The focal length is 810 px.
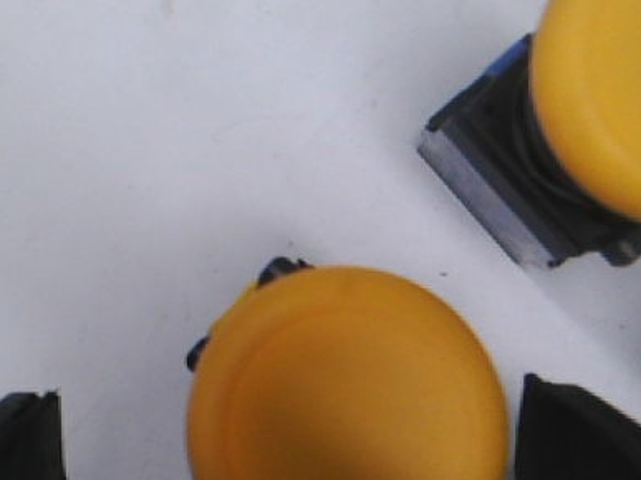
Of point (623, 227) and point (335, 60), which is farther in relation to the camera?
point (335, 60)

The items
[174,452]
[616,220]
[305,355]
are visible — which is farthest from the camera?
[174,452]

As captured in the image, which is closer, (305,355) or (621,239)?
(305,355)

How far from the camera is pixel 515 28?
0.18 m

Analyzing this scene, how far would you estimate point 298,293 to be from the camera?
96mm

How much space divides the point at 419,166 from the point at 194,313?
0.06m

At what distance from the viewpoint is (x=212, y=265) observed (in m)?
0.17

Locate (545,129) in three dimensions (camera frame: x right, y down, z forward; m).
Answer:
(0.028, -0.014, 0.103)

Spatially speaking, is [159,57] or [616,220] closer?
[616,220]

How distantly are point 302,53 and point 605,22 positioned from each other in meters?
0.09

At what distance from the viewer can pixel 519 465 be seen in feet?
0.41

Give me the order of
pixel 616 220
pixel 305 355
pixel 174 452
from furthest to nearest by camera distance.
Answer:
1. pixel 174 452
2. pixel 616 220
3. pixel 305 355

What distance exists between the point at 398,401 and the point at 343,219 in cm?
8.1

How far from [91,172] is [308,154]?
0.05m

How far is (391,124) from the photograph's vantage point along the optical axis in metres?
0.17

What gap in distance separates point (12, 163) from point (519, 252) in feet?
0.35

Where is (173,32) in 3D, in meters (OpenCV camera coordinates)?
(-0.032, -0.044, 0.174)

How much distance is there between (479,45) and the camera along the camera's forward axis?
0.18 metres

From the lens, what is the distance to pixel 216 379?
0.10m

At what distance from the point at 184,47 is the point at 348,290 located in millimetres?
96

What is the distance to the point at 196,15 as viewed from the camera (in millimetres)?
174

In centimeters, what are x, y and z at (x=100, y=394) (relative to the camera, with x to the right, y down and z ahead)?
(-4.6, 3.2, 16.7)

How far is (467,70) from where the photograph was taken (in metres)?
0.18
